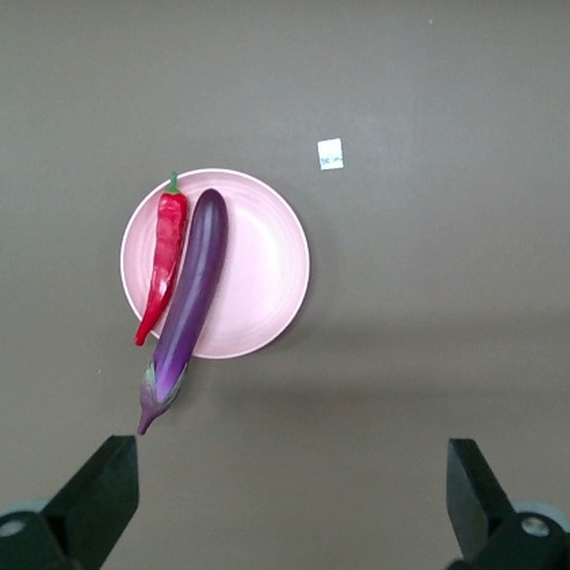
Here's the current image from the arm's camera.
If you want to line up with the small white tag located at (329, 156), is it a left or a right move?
right

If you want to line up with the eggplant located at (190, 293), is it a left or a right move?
left

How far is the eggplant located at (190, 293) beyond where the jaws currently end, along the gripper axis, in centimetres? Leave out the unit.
34.6

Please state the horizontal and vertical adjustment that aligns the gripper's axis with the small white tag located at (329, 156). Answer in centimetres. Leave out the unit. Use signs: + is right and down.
1.2, -12.8

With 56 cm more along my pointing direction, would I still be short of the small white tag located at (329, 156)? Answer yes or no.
No

